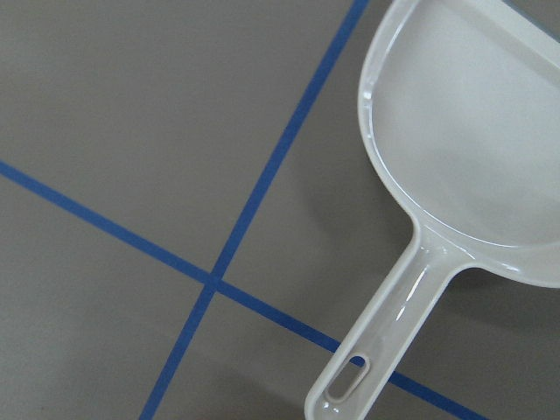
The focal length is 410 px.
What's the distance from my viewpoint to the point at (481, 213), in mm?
296 mm
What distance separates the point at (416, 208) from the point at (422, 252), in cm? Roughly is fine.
5 cm
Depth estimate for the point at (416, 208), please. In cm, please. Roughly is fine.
30 cm
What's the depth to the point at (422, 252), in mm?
256 mm
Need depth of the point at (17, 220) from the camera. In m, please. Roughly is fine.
0.33 m
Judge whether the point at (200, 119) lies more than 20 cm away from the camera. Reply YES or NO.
YES
